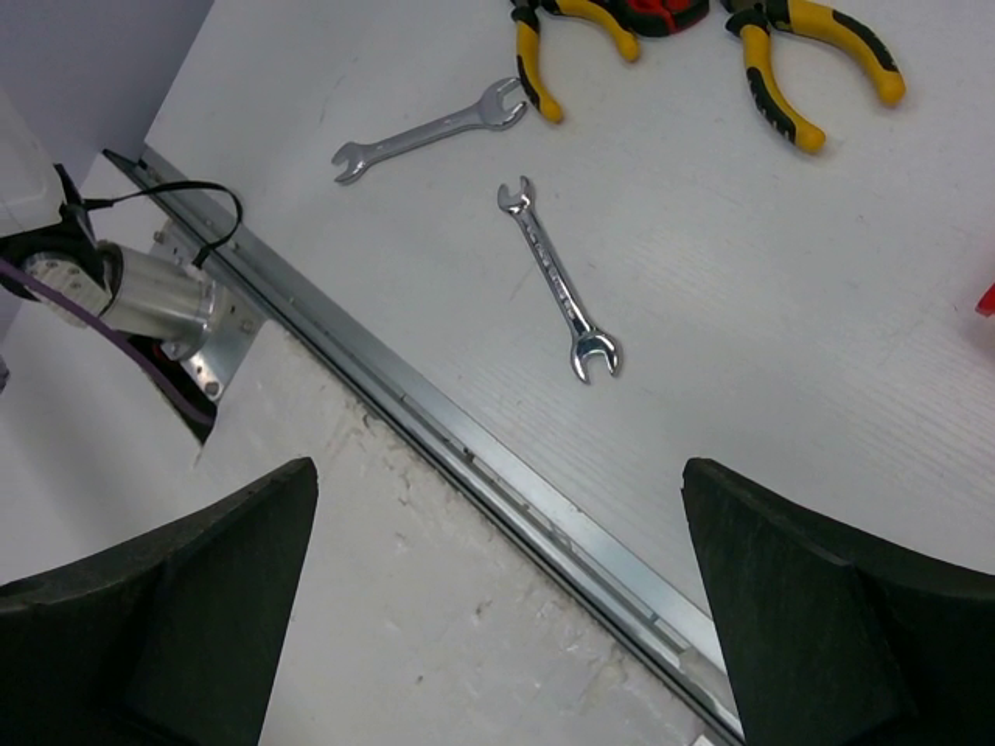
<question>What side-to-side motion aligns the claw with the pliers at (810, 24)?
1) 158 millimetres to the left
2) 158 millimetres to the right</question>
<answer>2)</answer>
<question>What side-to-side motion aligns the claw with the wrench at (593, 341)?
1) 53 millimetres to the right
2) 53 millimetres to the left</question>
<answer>1)</answer>
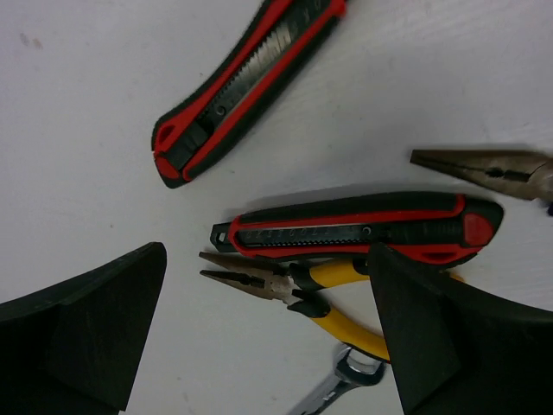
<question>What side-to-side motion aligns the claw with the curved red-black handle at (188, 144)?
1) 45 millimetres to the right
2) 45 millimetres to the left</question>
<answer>2)</answer>
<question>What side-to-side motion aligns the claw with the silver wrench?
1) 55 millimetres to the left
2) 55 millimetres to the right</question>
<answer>2)</answer>
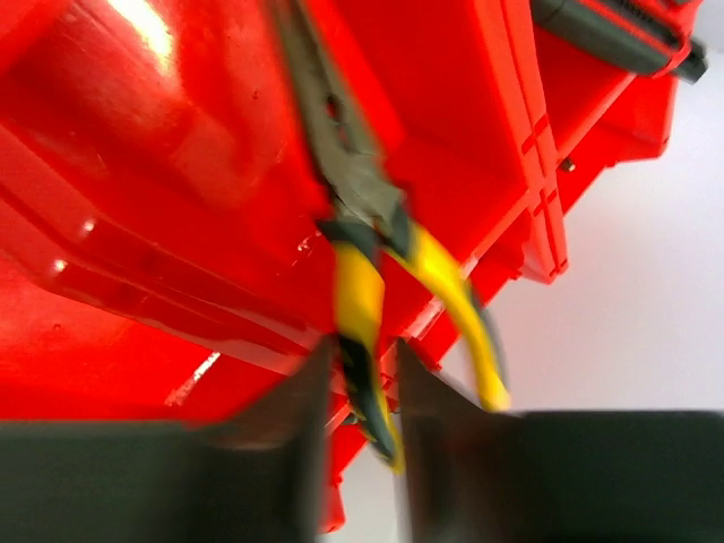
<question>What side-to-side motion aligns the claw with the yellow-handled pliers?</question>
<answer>3 millimetres to the right</answer>
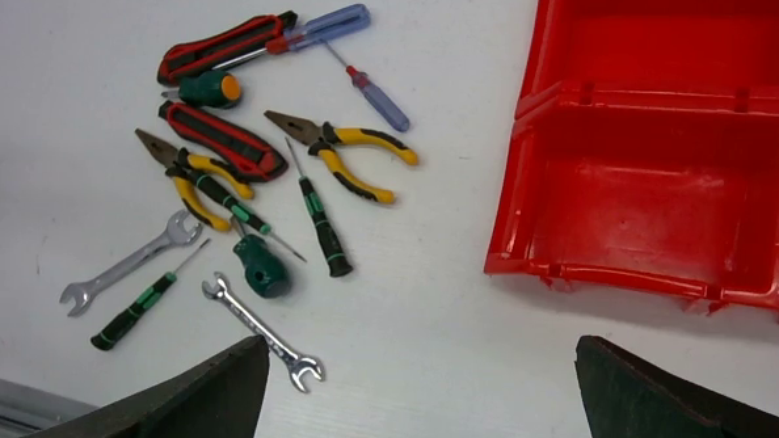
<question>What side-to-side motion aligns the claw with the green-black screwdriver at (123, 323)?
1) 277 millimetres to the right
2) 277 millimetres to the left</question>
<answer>2)</answer>
